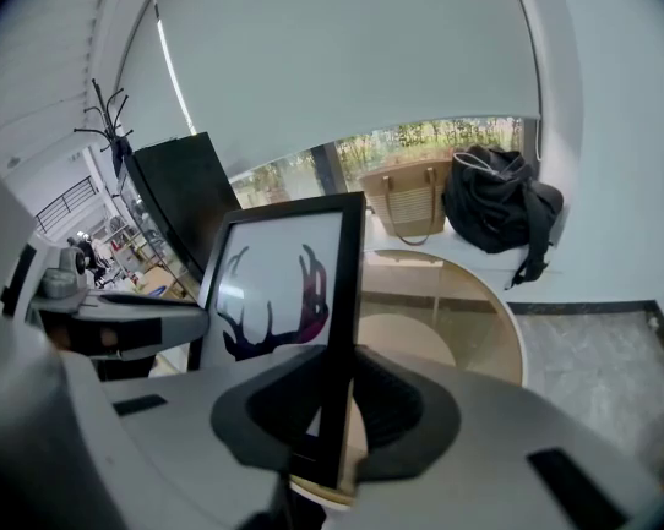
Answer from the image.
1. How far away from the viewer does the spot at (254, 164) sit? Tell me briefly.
It's roughly 87.2 cm from the lens.
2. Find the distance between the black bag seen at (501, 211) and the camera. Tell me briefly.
37.2 cm, roughly.
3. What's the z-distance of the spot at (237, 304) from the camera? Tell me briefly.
The spot at (237, 304) sits about 14.6 cm away.
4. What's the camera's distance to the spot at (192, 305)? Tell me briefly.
The depth is 15.2 cm.
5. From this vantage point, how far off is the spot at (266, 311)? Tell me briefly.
Around 13.6 cm.
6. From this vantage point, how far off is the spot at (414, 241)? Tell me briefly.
It's 63.8 cm away.
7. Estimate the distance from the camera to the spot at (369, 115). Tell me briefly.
Its depth is about 53.3 cm.
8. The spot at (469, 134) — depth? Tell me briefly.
62.7 cm or so.
